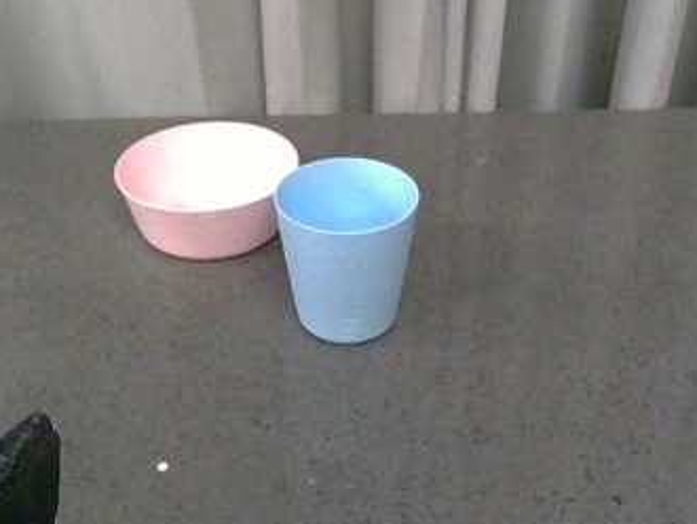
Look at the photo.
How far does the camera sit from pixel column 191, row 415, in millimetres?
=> About 424 millimetres
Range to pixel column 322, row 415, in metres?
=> About 0.425 metres
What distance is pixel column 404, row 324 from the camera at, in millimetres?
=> About 484 millimetres
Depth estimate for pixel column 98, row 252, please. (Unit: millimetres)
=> About 543 millimetres
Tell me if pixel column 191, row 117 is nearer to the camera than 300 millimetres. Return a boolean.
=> False
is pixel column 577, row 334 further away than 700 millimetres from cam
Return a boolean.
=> False
